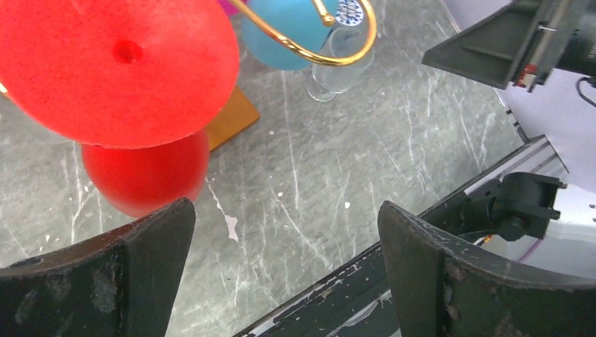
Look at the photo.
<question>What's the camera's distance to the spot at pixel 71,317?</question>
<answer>It's 6.9 cm away.</answer>
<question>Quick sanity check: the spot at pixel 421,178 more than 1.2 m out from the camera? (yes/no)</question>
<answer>No</answer>
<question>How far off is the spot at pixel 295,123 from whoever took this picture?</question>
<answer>It's 50.5 cm away.</answer>
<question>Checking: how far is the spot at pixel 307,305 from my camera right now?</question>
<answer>Its depth is about 44.2 cm.</answer>
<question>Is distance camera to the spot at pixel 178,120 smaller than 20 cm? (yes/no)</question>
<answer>Yes</answer>
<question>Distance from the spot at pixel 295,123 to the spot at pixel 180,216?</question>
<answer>The distance is about 38.6 cm.</answer>
